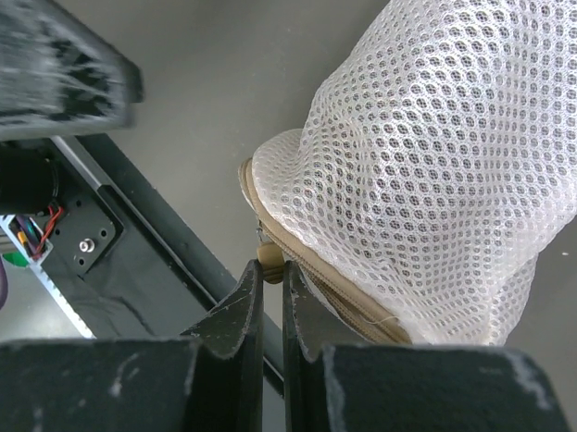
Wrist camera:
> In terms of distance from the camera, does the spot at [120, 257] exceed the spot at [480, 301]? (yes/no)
Yes.
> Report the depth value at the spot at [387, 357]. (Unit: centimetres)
Roughly 3.3 centimetres.
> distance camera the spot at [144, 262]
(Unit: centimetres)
Roughly 33.6 centimetres.
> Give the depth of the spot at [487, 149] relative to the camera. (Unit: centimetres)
Roughly 17.9 centimetres.
